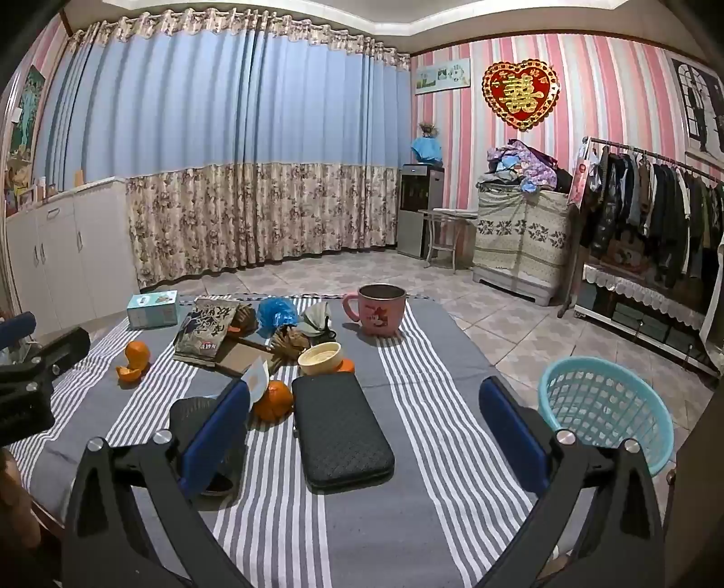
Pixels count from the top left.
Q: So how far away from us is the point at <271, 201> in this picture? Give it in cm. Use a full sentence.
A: The point at <271, 201> is at a depth of 234.9 cm.
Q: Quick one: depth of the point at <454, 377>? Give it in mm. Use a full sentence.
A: In this image, the depth of the point at <454, 377> is roughly 354 mm.
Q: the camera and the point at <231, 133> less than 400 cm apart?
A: Yes.
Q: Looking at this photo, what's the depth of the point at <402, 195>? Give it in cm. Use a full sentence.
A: The point at <402, 195> sits 298.5 cm from the camera.
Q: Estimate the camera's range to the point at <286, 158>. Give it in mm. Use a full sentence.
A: Looking through the camera, the point at <286, 158> is about 2281 mm away.
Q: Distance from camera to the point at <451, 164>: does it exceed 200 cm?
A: Yes.
